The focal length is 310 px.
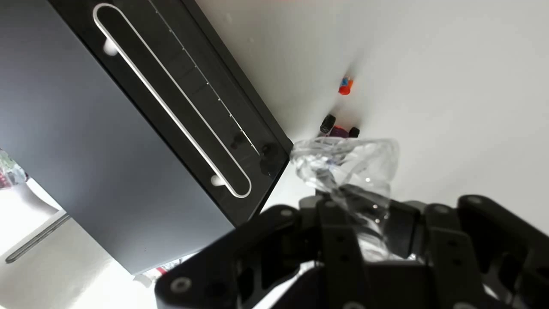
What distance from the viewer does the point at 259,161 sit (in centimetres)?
41.0

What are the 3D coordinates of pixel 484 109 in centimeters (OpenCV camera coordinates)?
(27.1, -6.1, 41.0)

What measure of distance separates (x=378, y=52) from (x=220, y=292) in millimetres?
397

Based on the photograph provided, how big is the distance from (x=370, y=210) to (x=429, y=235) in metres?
0.028

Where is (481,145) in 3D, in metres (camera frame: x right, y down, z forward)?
(0.283, -0.015, 0.432)

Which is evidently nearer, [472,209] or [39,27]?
[472,209]

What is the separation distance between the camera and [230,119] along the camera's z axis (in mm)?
398

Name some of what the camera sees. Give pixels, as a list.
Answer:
- bottle (351, 160)

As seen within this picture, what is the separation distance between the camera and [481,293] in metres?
0.073

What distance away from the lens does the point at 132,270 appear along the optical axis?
1.397 feet

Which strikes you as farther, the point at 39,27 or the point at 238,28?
the point at 238,28

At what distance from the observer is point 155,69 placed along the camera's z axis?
30.0 centimetres

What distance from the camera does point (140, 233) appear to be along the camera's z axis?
1.258ft

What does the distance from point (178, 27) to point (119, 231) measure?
263 millimetres

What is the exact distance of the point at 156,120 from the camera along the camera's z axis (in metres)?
0.302

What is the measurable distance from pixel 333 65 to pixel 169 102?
234mm

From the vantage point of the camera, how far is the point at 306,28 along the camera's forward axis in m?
0.421

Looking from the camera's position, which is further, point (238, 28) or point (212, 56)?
point (238, 28)
